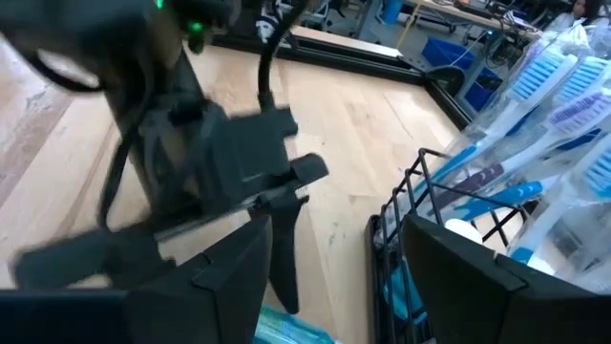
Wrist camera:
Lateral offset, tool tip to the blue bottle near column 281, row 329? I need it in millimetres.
left by 26 mm
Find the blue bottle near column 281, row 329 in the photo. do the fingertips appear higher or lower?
higher
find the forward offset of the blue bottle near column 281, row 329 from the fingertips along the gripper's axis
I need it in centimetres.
4.0 cm
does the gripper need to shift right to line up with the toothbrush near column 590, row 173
yes
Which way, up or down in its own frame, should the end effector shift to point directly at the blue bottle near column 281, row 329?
down
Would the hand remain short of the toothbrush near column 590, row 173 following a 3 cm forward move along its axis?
no
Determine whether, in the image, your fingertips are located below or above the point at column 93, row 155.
below
